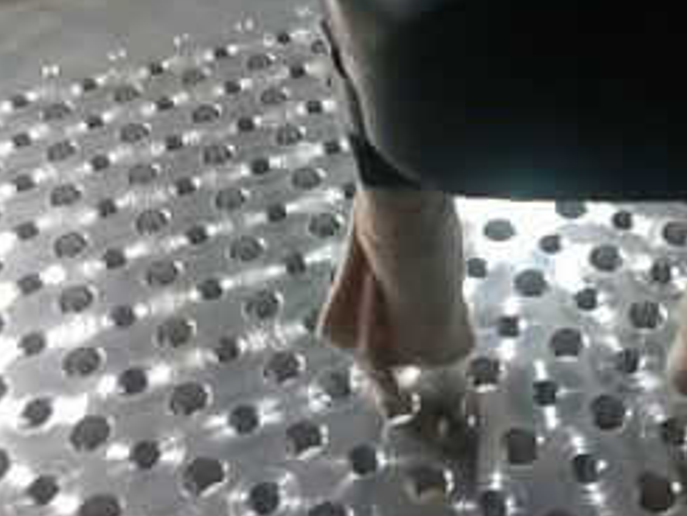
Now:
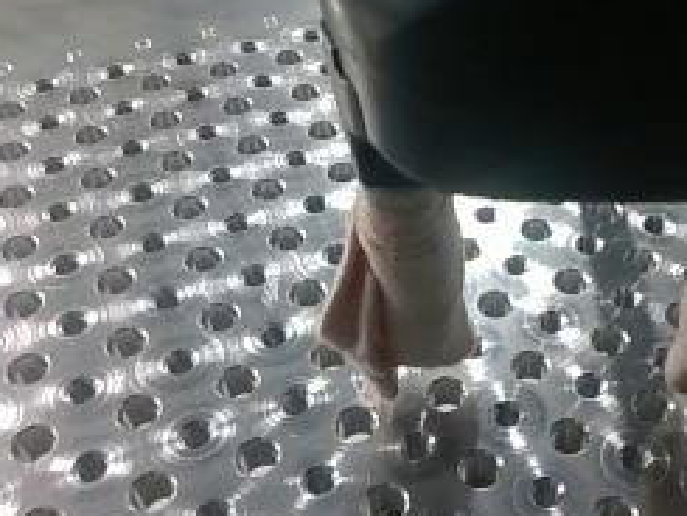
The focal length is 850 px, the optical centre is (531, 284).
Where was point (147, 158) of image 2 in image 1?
[189, 152]
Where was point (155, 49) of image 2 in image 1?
[193, 44]
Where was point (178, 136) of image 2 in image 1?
[217, 128]
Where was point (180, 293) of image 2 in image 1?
[225, 282]
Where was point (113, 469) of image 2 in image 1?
[166, 457]
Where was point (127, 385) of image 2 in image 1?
[177, 374]
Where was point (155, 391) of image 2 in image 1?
[204, 379]
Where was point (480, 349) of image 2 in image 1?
[515, 331]
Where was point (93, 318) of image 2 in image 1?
[143, 310]
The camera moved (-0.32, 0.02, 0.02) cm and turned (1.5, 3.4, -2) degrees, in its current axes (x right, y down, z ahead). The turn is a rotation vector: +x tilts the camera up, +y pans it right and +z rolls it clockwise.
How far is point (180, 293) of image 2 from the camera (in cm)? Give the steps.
In image 1: (225, 282)
Lens distortion: small
Without the rotation = (225, 282) rotated by (-1.5, -3.4, 2) degrees = (167, 293)
Parallax in x = 167 - 180 = -13 px
Pixels from centre = 167 - 531 = -364 px
Depth = (focal length · move right - pixels from centre · move ahead) / parallax = (850 · (-0.32) - (-364) · 0.02) / (-13) = (-272 - (-7.28)) / (-13) = -264.72 / (-13) = 20.4 cm
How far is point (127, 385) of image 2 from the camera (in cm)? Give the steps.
In image 1: (177, 374)
Lens distortion: small
Without the rotation = (177, 374) rotated by (-1.5, -3.4, 2) degrees = (112, 386)
Parallax in x = 112 - 127 = -15 px
Pixels from centre = 112 - 531 = -419 px
Depth = (focal length · move right - pixels from centre · move ahead) / parallax = (850 · (-0.32) - (-419) · 0.02) / (-15) = (-272 - (-8.38)) / (-15) = -263.62 / (-15) = 17.6 cm
